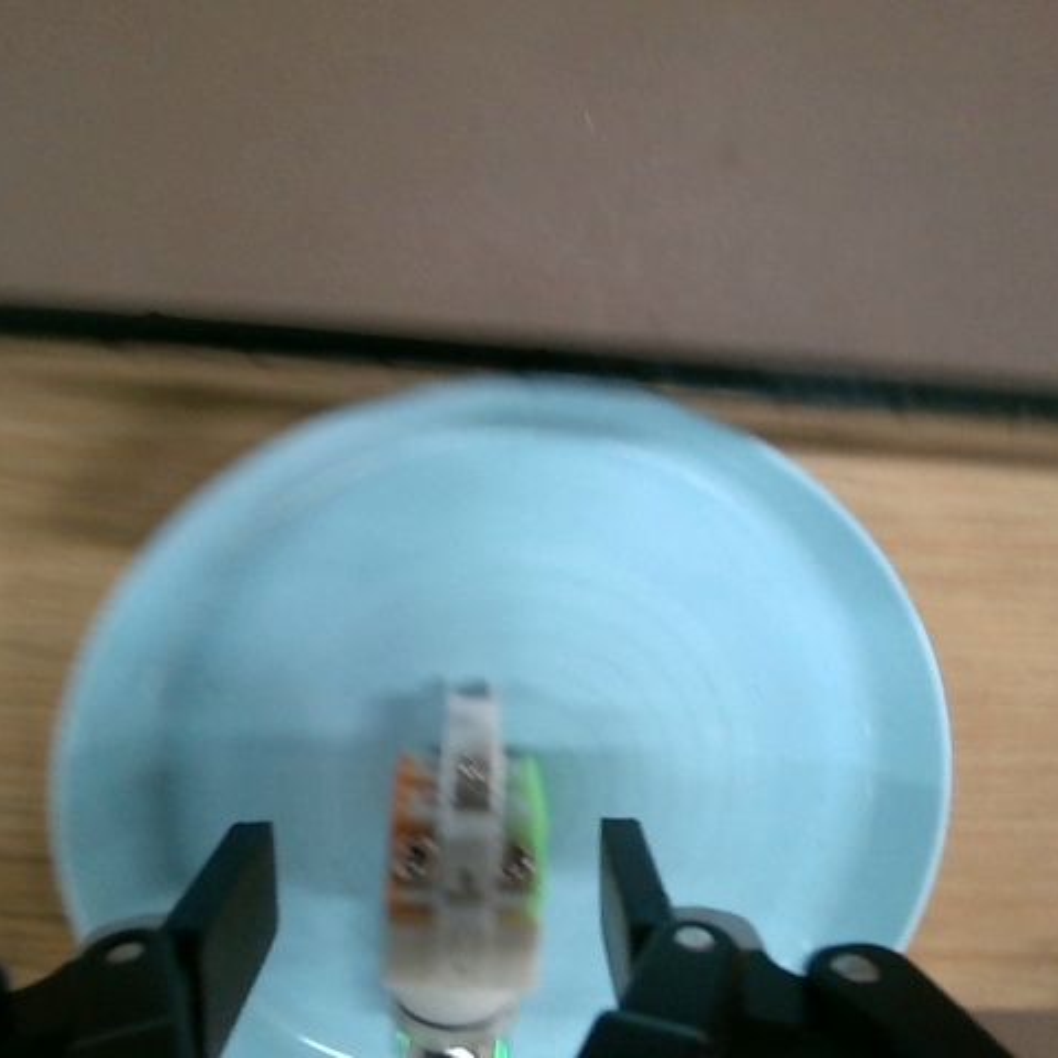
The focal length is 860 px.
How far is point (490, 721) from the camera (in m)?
0.178
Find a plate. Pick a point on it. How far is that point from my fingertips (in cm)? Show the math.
Where the fingertips would meet: at (438, 861), depth ≈ 16.4 cm
Plate: at (510, 552), depth ≈ 18.1 cm
Ahead = object depth - fingertip depth = 18.1 - 16.4 = 1.7 cm
Right of the fingertips ≈ 1.4 cm
Down from the fingertips ≈ -5.9 cm
Total distance = √(ahead² + right² + down²) = √(1.7² + 1.4² + (-5.9)²) = 6.3 cm
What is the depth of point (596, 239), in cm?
32.2
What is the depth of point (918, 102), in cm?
31.9
